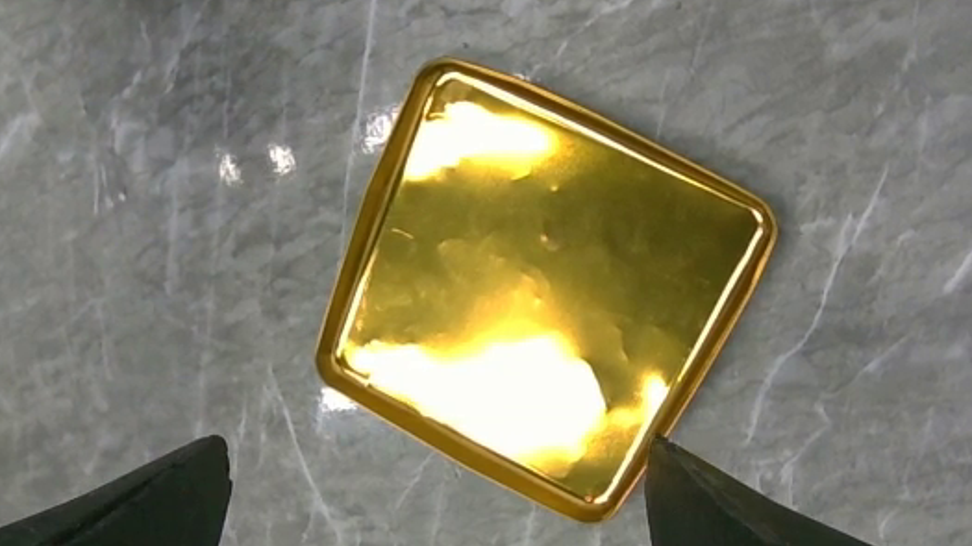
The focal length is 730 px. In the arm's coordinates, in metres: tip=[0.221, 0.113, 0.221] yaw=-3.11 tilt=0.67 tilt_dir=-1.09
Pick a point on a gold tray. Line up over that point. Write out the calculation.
Gold tray: pixel (548, 278)
Going straight down, the gripper lands at: (599, 289)
Offset right in the image ~ -0.024 m
Offset up in the image ~ 0.004 m
Image right, in the arm's axes = (cos(yaw), sin(yaw)) = (cos(-3.11), sin(-3.11)) = (-1.000, -0.032)
Image up, in the arm's axes = (-sin(yaw), cos(yaw)) = (0.032, -1.000)
Move = offset right * image right + offset up * image up = -0.024 * (-1.000, -0.032) + 0.004 * (0.032, -1.000) = (0.024, -0.003) m
Goal = tip + move = (0.221, 0.113) + (0.024, -0.003) = (0.245, 0.110) m
Distance to move = sqrt(0.024**2 + (-0.003)**2) = 0.024 m
Already lined up (within 0.02 m)? 0.024 >= 0.02, so no
